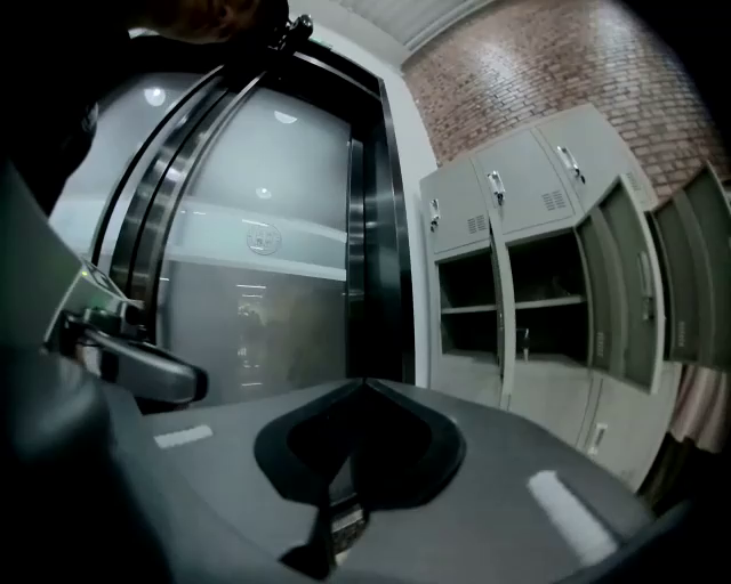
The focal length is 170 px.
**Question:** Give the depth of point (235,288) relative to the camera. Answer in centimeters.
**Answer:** ~49.8 cm.

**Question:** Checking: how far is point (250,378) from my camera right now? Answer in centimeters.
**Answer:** ~48.0 cm.

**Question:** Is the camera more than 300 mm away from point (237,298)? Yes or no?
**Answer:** Yes.

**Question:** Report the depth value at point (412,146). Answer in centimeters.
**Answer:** ~95.7 cm.

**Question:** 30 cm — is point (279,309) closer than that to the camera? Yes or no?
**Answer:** No.

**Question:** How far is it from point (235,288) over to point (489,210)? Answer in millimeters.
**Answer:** ~944 mm.

